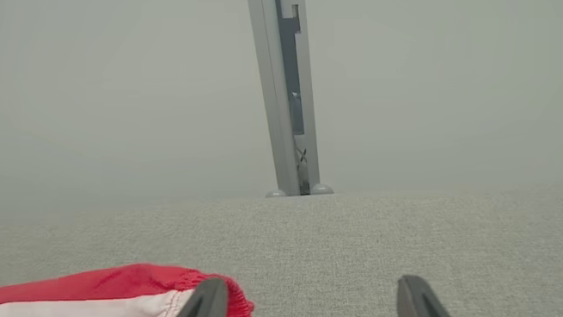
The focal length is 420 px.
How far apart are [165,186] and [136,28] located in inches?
9.28

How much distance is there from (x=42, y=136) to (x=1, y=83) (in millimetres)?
90

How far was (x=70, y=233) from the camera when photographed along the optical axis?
0.365m

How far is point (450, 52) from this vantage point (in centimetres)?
62.0

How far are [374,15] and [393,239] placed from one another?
40.8cm

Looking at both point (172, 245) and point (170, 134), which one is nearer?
point (172, 245)

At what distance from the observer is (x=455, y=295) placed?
228 mm

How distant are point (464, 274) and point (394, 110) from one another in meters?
0.438

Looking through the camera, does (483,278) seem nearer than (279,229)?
Yes

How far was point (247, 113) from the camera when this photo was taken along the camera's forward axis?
0.676 meters

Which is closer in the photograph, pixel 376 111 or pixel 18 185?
pixel 376 111

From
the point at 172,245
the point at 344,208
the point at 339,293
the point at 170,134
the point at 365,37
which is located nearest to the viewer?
the point at 339,293

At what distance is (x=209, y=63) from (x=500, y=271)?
51.4 cm

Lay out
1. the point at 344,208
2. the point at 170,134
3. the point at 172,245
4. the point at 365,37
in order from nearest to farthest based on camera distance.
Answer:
1. the point at 172,245
2. the point at 344,208
3. the point at 365,37
4. the point at 170,134

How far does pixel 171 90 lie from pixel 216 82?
0.224 ft

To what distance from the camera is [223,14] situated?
2.076ft

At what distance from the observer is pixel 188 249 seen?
0.312 m

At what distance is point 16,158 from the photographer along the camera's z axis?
729 millimetres

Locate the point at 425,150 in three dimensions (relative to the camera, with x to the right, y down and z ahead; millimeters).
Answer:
(226, -12, 672)

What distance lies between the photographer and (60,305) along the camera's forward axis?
23.7cm

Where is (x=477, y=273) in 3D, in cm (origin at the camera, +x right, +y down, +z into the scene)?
(12.0, 6.9, 24.6)

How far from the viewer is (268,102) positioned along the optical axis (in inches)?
26.41

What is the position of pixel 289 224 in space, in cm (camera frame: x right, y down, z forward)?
(0.6, 5.3, 34.0)
